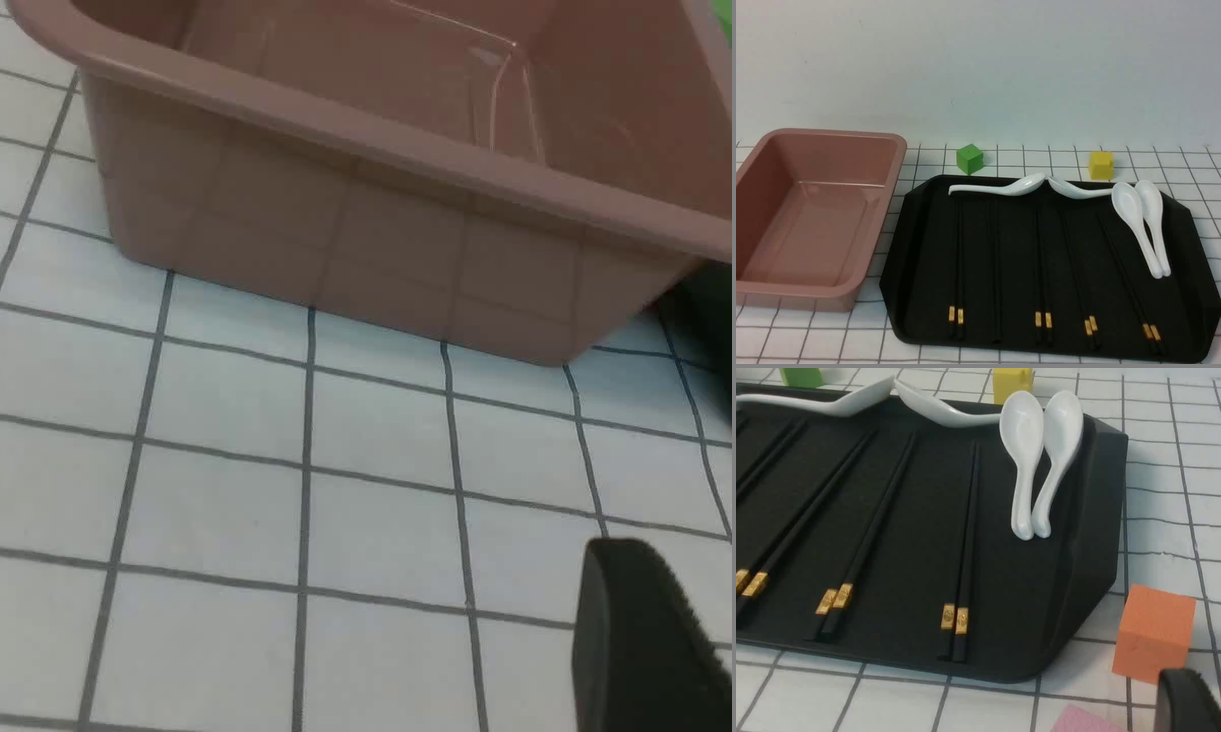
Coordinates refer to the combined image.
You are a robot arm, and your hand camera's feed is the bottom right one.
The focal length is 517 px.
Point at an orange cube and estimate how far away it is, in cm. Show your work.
Pixel: (1154, 630)
Edges: (1143, 682), (1164, 591)
Size in the image = √((1164 - 1143)² + (682 - 591)²) = 93 px
Real size ≈ 5.2 cm
Depth = focal length · real size / size in the image = 517 · 5.2 / 93 = 28.9 cm
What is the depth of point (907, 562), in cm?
36.6
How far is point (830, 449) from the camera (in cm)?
48.8
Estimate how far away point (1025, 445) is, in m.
0.439
